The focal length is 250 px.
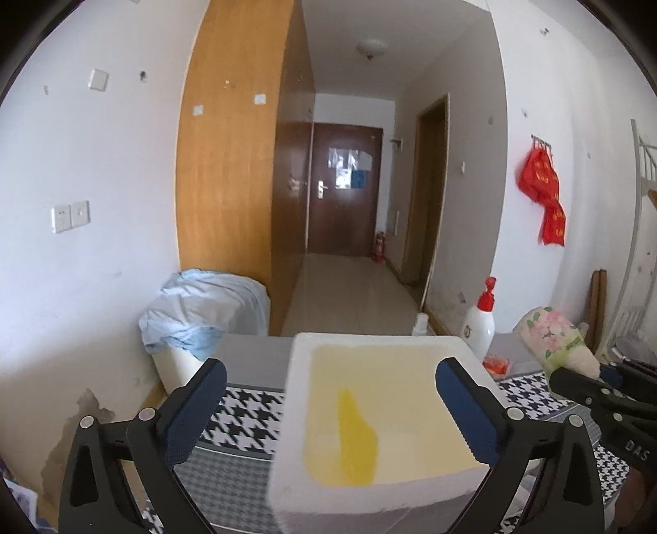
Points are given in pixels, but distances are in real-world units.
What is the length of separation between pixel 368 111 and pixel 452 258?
9.147 feet

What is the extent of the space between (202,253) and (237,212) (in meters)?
0.33

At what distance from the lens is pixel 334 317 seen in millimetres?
2126

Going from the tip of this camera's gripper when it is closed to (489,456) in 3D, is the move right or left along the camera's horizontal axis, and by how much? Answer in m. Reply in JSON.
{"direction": "right", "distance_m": 0.051}

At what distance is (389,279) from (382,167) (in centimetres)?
174.0

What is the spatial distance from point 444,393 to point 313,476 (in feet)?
0.27

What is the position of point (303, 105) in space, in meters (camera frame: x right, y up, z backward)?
(-0.255, 1.686, -1.916)

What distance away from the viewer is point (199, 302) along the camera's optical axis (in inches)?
43.13

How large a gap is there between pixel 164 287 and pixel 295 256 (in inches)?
59.09

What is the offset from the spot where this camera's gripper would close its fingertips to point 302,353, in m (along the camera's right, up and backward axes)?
(-0.025, -0.025, -0.086)

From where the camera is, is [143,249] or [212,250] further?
[212,250]

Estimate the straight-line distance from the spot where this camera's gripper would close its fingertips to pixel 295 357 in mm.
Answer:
89

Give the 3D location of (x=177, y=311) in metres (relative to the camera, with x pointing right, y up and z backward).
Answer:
(-0.705, -0.117, -1.011)

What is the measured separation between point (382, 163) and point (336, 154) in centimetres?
70.0

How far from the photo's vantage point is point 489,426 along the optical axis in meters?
0.06

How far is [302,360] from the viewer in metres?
0.21

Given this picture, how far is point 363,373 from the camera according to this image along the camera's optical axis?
0.793 ft

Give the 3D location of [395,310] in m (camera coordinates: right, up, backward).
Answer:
(0.609, -0.229, -2.309)

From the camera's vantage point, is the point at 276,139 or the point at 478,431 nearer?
the point at 478,431

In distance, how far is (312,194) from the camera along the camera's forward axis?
3.59 meters

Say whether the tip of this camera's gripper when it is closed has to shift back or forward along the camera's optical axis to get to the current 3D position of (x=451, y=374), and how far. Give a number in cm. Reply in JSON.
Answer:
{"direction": "back", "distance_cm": 3.7}

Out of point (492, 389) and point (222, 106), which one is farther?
point (222, 106)

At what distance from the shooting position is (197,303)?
1087 millimetres

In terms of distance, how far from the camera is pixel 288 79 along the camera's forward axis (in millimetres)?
1141

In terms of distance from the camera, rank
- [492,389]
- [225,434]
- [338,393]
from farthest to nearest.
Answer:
[225,434] → [338,393] → [492,389]

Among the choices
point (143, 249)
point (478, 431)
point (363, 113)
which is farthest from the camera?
point (363, 113)

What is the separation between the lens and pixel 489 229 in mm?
1285
